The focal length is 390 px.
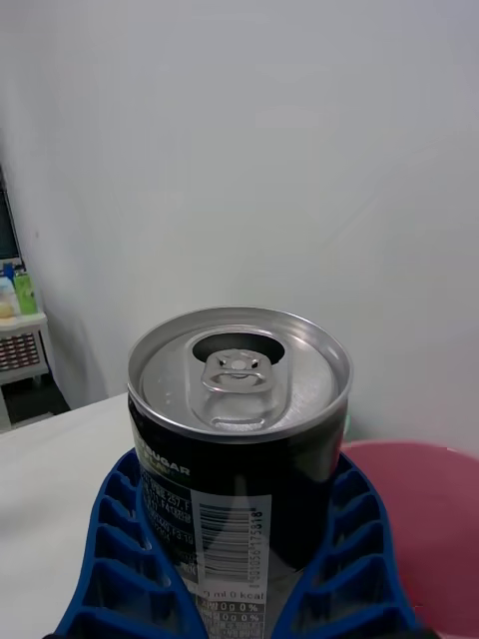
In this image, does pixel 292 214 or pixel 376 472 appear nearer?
pixel 376 472

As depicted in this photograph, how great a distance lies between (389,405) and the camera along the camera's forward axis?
15.06 inches

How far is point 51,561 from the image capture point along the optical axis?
20.32 inches

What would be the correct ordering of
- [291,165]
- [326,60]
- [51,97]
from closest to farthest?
[326,60], [291,165], [51,97]

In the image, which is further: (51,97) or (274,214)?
(51,97)

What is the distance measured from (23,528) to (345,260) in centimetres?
59.7

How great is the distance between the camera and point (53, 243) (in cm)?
168.6

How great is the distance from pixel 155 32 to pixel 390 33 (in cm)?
44.4

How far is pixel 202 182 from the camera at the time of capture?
581 mm

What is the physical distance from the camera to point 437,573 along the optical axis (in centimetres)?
30.6

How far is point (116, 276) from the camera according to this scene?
1.054 m

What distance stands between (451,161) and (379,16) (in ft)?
0.437

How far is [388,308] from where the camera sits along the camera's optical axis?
0.359 metres

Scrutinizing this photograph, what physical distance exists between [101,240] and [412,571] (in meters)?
1.032

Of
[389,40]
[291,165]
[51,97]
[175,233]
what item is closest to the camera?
[389,40]

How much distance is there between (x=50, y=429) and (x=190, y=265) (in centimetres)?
52.3

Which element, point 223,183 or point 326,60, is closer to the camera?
point 326,60

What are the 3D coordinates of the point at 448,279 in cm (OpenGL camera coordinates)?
(16.7, 3.4, -30.6)

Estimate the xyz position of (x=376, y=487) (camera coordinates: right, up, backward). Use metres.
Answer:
(0.117, -0.137, -0.324)

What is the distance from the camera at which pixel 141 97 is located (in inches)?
27.04

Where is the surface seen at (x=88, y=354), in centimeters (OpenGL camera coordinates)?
(-61.8, -13.7, -164.9)

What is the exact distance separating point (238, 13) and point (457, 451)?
1.643ft

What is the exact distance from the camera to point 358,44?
32.6 cm
